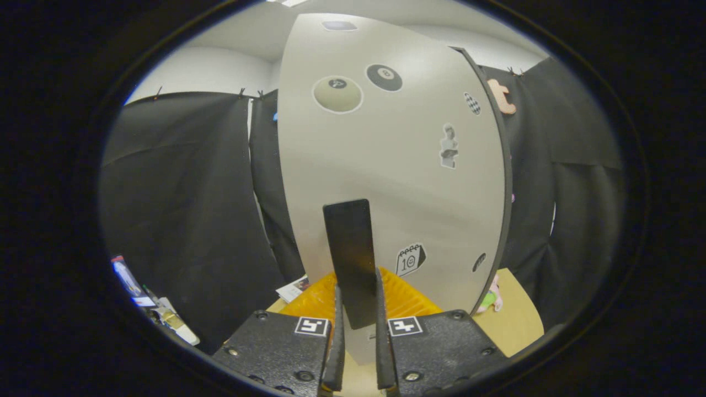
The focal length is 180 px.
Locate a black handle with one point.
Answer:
[349,258]

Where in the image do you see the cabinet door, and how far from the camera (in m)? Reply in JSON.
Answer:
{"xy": [386, 165], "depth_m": 0.137}

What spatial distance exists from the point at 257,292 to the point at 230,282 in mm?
227

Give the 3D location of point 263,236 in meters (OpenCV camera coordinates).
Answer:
(-0.657, 0.247, 1.117)

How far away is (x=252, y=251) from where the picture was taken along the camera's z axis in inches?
41.24

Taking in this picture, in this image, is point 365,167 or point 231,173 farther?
point 231,173

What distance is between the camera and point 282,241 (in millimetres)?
1156

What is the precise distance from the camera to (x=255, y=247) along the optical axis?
3.487ft

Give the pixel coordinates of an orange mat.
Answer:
[320,301]

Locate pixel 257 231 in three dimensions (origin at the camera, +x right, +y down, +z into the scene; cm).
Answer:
(-68.6, 20.0, 109.3)

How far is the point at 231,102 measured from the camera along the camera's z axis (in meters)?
0.873

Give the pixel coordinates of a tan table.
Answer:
(513, 320)

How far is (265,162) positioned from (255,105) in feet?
2.039

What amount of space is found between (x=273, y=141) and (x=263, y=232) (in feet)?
2.365

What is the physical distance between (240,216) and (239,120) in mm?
808

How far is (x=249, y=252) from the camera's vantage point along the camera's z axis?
1029 millimetres

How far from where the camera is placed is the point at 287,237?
1.143m

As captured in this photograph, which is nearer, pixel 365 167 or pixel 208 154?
pixel 365 167

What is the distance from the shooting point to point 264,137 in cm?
108.1

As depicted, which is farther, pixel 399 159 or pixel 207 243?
pixel 207 243

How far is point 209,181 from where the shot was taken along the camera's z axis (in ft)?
2.772
